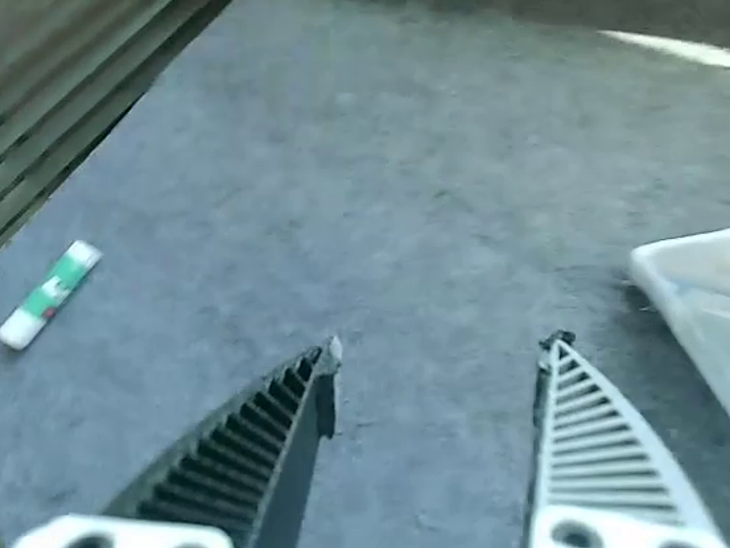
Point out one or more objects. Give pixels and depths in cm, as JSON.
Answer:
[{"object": "stationery stick", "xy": [49, 293], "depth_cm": 40.3}]

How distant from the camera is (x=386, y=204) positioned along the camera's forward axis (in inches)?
15.22

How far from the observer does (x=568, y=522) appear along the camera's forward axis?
0.075m

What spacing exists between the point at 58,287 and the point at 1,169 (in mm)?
115

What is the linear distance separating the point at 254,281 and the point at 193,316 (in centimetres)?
4.4

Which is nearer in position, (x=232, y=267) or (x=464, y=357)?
(x=464, y=357)

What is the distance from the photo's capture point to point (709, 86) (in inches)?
14.78

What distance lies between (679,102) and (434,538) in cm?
29.8

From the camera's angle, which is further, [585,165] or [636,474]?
[585,165]

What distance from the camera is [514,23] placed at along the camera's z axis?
0.434 m

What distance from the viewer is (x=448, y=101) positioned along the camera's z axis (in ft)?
1.358

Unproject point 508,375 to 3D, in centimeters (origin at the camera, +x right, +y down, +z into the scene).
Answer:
(7.7, 5.4, 32.2)

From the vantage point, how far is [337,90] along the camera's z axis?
1.445 ft

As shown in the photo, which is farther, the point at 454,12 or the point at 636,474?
the point at 454,12

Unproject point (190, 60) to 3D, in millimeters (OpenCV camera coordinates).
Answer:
(-144, -176, 490)

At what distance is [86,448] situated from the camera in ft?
1.170

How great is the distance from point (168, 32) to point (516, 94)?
295mm

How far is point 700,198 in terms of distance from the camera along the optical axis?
13.51 inches
